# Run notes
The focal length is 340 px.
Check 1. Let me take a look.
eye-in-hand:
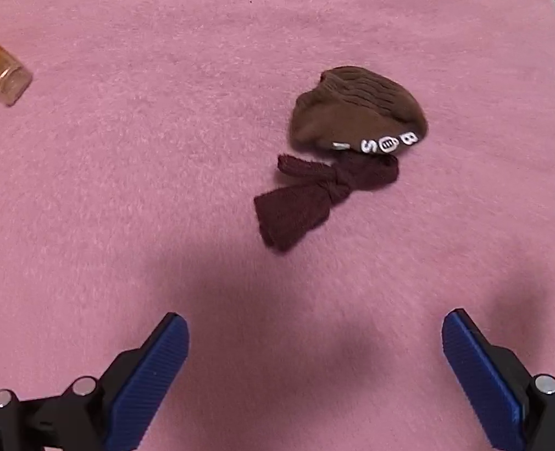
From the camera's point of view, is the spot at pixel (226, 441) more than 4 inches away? Yes
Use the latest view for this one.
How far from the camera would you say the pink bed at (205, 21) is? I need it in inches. 8.0 inches
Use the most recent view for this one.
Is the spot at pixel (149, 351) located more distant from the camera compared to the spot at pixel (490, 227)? No
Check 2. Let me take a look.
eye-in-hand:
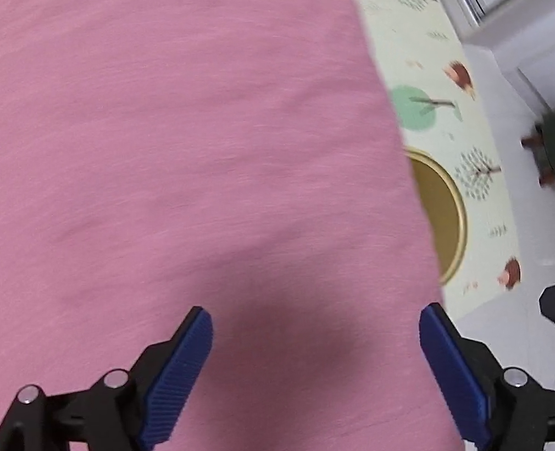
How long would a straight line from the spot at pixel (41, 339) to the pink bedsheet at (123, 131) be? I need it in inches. 6.9 inches
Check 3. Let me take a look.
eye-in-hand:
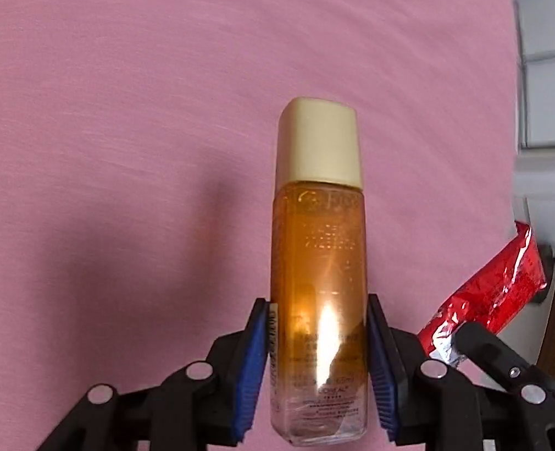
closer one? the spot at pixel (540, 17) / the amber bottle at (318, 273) The amber bottle at (318, 273)
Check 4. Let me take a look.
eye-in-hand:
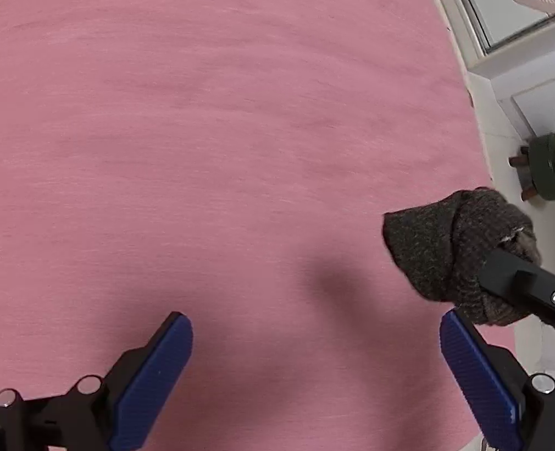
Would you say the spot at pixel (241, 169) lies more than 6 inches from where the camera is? Yes
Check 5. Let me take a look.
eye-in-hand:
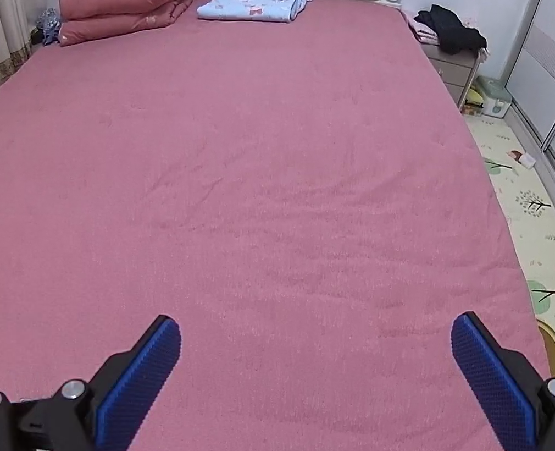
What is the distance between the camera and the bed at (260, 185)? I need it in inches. 25.9 inches
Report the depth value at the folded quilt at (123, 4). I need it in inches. 44.8 inches
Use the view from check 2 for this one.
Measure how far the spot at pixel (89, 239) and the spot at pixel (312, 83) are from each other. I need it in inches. 9.0 inches
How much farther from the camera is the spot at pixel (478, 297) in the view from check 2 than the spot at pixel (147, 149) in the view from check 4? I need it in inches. 27.4 inches
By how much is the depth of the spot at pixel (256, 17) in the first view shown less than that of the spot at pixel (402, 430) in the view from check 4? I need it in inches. 4.0 inches
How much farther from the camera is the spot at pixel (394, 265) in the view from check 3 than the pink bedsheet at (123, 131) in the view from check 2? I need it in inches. 3.8 inches
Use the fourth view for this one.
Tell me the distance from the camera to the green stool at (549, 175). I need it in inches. 46.0 inches
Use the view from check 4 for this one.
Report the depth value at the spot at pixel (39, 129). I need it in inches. 8.7 inches
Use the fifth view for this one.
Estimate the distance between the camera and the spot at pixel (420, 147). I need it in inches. 29.3 inches
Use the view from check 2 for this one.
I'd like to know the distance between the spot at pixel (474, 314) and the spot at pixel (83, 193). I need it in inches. 44.0 inches
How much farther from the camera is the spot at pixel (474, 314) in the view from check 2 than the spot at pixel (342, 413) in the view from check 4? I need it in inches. 26.1 inches
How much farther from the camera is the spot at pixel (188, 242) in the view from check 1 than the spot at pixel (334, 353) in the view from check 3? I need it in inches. 3.7 inches
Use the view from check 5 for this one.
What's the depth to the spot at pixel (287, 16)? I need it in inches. 48.5 inches
